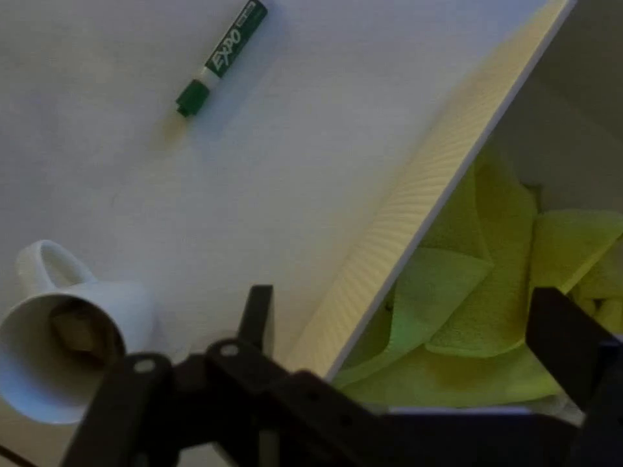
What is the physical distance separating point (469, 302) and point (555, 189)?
15.0 centimetres

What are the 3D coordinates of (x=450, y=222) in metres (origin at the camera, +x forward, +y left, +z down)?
(0.300, -0.087, -0.007)

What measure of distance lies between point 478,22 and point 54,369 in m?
0.414

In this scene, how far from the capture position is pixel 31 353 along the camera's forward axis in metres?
0.308

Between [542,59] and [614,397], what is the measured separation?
328 millimetres

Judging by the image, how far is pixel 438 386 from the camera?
319 millimetres

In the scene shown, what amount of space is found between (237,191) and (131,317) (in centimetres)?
13.1

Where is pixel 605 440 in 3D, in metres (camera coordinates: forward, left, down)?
(0.078, -0.048, 0.034)

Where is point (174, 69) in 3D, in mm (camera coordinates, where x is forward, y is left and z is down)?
(378, 108, -130)

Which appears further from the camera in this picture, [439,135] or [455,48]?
[455,48]

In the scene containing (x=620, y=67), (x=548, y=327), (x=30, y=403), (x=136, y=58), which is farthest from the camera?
(x=136, y=58)

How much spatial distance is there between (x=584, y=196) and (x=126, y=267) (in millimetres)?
381

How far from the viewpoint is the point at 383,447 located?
7.5cm

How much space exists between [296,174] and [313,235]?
5.3 centimetres

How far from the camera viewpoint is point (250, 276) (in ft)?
1.289

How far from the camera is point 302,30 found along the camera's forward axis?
38.3cm

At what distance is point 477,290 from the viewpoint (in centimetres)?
31.7

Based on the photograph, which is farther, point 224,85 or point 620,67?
point 224,85

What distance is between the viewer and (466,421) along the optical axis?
0.306 ft

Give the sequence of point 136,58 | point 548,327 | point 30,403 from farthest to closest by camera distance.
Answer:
point 136,58
point 30,403
point 548,327

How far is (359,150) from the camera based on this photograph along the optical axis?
392 mm

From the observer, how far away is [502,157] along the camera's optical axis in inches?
14.17

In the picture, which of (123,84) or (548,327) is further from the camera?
(123,84)
